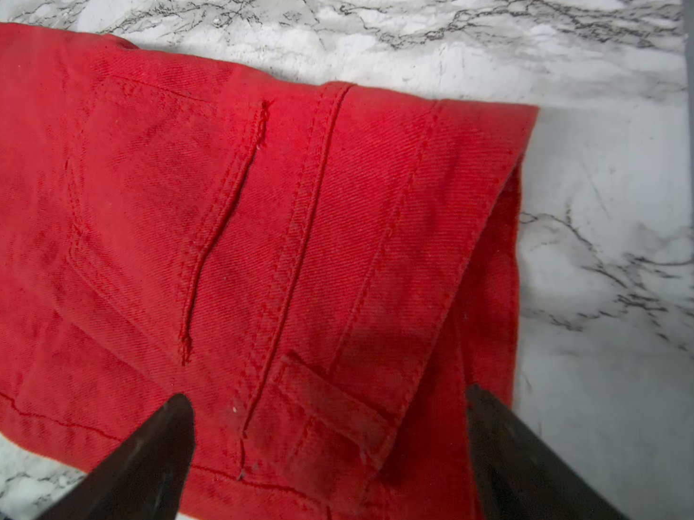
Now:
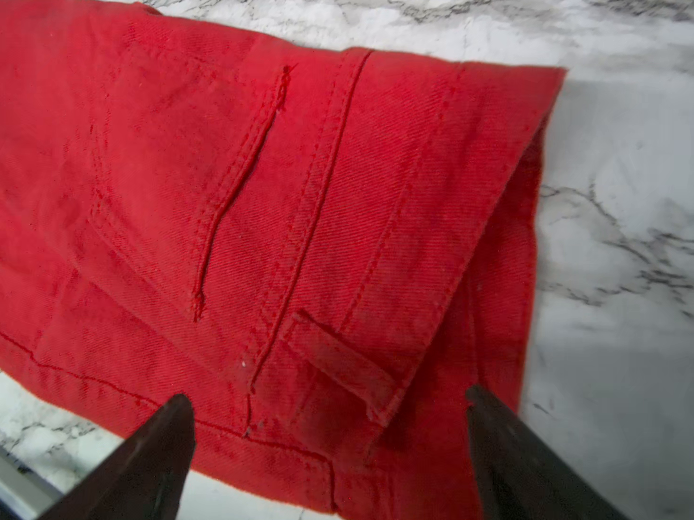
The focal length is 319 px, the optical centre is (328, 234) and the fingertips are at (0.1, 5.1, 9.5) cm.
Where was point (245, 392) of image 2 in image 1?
[237, 436]
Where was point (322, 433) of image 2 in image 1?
[316, 478]
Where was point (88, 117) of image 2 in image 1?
[62, 152]
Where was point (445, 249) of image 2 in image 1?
[430, 286]
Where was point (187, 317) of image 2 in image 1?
[175, 361]
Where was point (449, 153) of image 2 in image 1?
[429, 192]
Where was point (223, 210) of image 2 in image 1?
[207, 251]
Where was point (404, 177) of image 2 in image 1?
[387, 216]
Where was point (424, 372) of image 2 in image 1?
[415, 407]
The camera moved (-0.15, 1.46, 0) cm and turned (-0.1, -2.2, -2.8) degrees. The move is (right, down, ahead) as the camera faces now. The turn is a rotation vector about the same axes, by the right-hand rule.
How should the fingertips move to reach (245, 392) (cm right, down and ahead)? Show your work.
Match in image 1: (237, 436)
Lens distortion: small
Without the rotation = (237, 436) rotated by (0.1, 2.2, 2.8) degrees = (241, 429)
Disparity in y = 429 − 392 = 37 px
Pixels from centre = 429 − 234 = 195 px
Depth = (focal length × move down − pixels from centre × move ahead) ÷ disparity = (319 × 1.46 − 195 × 0) ÷ 37 = (465.74 − 0) ÷ 37 = 465.74 ÷ 37 = 12.6 cm
Right of the camera ≈ -3.3 cm
Down from the camera ≈ 5.8 cm
Offset = (right, down, depth) − fingertips = (-3.3, 5.8, 12.6) − (0.1, 5.1, 9.5) = (-3.4, 0.7, 3.1) cm
Between the fingers? no
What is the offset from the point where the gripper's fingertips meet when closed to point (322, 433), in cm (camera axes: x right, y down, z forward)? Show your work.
Match in image 1: (316, 478)
Lens distortion: small
Without the rotation = (316, 478) rotated by (0.1, 2.2, 2.8) degrees = (316, 476)
Disparity in y = 476 − 433 = 43 px
Pixels from centre = 476 − 234 = 242 px
Depth = (focal length × move down − pixels from centre × move ahead) ÷ disparity = (319 × 1.46 − 242 × 0) ÷ 43 = (465.74 − 0) ÷ 43 = 465.74 ÷ 43 = 10.8 cm
Right of the camera ≈ -0.2 cm
Down from the camera ≈ 6.3 cm
Offset = (right, down, depth) − fingertips = (-0.2, 6.3, 10.8) − (0.1, 5.1, 9.5) = (-0.3, 1.2, 1.3) cm
Between the fingers? maybe
